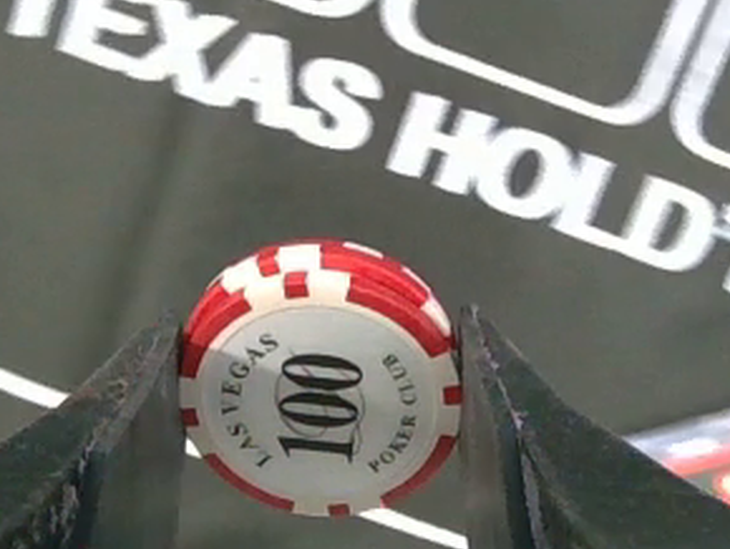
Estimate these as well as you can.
From the viewpoint, point (509,232) is farther than point (308,411) by approximately 12 cm.
In this photo, of point (497,182) and point (482,331), the more distant one is point (497,182).
The distance from the camera to point (195,182) is 26 cm.
Point (318,270) sits 14 cm from the camera.
The distance from the camera to point (527,225) comes out to 26 cm.
